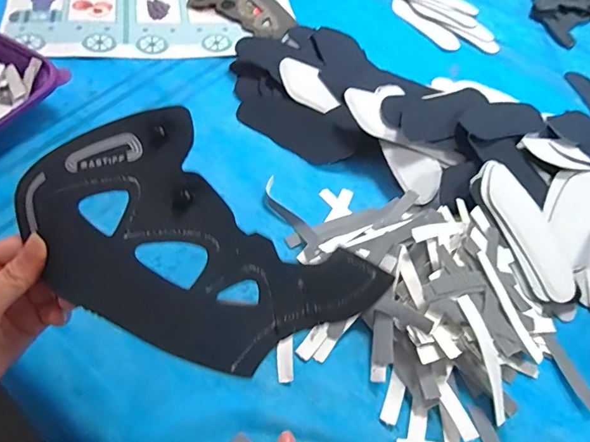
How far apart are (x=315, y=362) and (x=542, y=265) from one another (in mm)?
246

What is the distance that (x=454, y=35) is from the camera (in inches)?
25.92

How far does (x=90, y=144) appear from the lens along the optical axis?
261 millimetres

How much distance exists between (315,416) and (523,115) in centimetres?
42.1

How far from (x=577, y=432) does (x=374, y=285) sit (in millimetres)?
262

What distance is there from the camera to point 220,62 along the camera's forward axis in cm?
55.8

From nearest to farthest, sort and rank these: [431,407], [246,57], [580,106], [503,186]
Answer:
1. [431,407]
2. [503,186]
3. [246,57]
4. [580,106]

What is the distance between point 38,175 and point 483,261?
359 mm

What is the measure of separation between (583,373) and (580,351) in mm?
20

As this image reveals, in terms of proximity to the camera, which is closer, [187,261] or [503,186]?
[187,261]

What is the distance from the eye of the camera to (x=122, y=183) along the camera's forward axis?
255 mm

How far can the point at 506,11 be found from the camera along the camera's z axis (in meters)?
0.723

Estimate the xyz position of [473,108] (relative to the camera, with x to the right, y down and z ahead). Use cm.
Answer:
(20.4, -12.9, 51.0)

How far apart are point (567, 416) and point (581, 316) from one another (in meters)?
0.102

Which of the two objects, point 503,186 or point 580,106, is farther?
point 580,106

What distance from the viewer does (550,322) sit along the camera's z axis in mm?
414

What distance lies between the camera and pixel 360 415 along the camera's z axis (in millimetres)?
346

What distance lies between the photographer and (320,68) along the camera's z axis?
21.18 inches

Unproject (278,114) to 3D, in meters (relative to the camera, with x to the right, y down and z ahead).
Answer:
(-0.020, -0.125, 0.512)

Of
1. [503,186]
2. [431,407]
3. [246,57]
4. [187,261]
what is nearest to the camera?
[187,261]

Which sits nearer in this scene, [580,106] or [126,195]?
[126,195]

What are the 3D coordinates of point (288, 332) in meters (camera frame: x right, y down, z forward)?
(-0.004, 0.062, 0.243)

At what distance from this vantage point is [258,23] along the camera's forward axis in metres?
0.604
